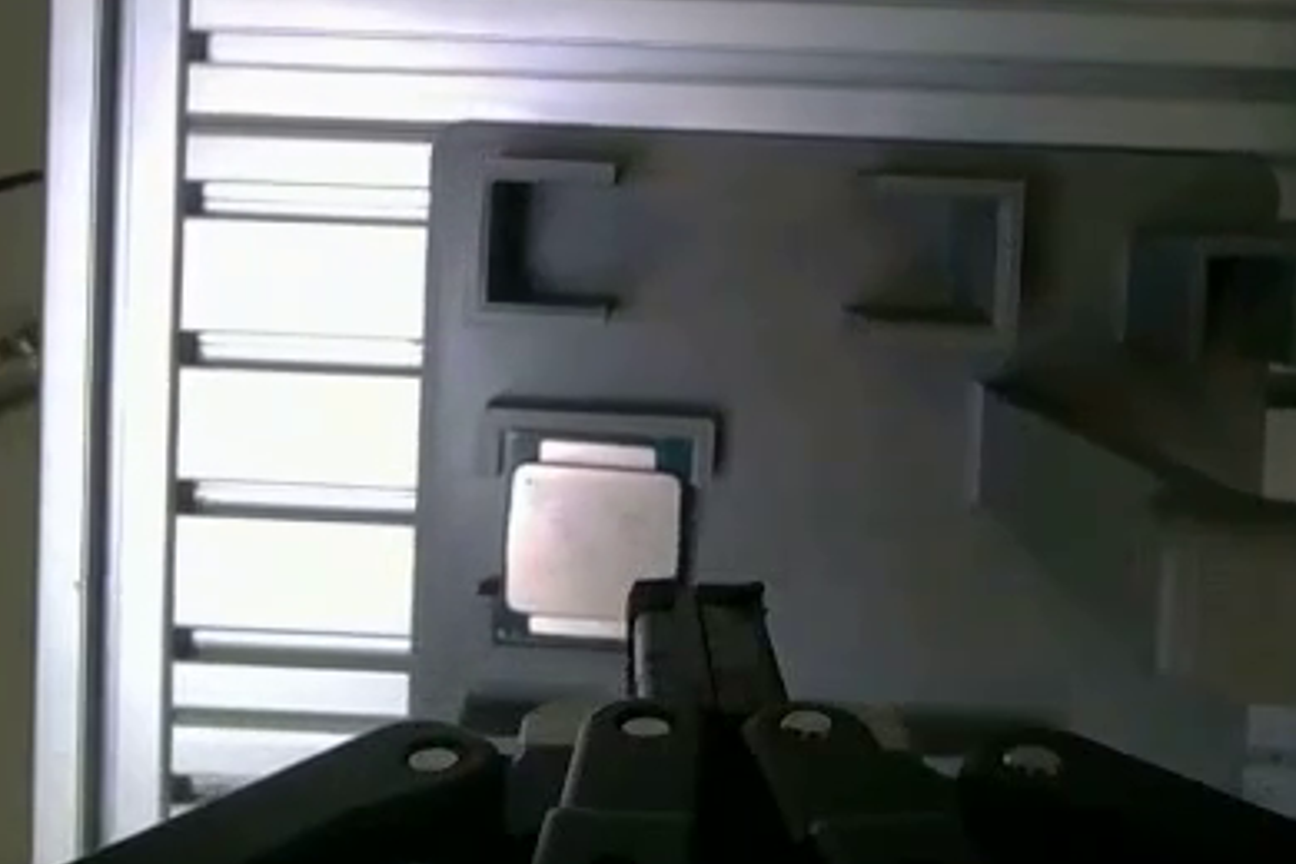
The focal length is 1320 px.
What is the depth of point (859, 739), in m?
0.114
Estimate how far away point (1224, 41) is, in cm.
34.0
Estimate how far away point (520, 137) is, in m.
0.340
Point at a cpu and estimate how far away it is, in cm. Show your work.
Position in the image: (593, 540)
Edge pixels: (508, 548), (683, 561)
Size in pixels = √((683 - 508)² + (561 - 548)²) = 175 px
Physical size ≈ 4.3 cm
Distance from the camera = focal length × physical size / size in pixels = 1320 × 4.3 / 175 = 32.4 cm
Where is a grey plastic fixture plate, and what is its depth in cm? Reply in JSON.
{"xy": [859, 390], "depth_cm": 33.8}
